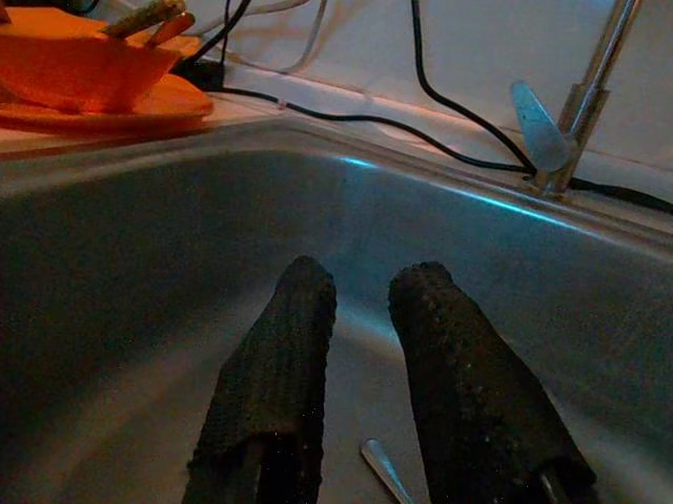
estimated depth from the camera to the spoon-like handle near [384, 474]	0.292 meters.
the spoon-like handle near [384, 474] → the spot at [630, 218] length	0.281 meters.
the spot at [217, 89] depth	0.517 meters.
